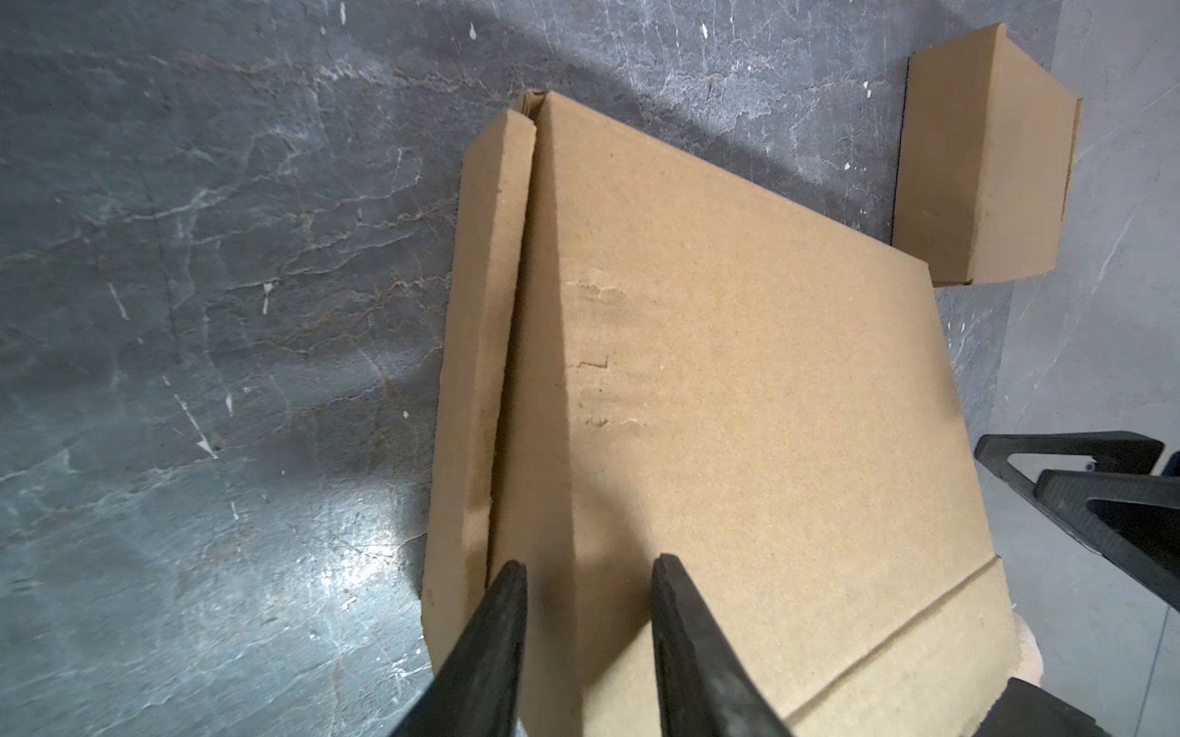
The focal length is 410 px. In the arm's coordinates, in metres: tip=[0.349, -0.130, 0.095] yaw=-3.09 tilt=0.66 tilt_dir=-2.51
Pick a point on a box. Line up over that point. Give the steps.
Box: pixel (989, 124)
Spot straight below the gripper: (585, 587)
Error right in the image ≈ 0.348 m
Error up in the image ≈ 0.168 m
Image right, in the arm's axes = (cos(yaw), sin(yaw)) = (cos(-3.09), sin(-3.09)) = (-0.999, -0.052)
Image up, in the arm's axes = (-sin(yaw), cos(yaw)) = (0.052, -0.999)
Move = error right × image right + error up × image up = 0.348 × (-0.999, -0.052) + 0.168 × (0.052, -0.999) = (-0.339, -0.186) m
New position = tip + move = (0.349, -0.130) + (-0.339, -0.186) = (0.010, -0.316) m
Distance to move = √((-0.339)² + (-0.186)²) = 0.387 m
Lined up before the move (within 0.02 m)? 0.387 ≥ 0.02, so no
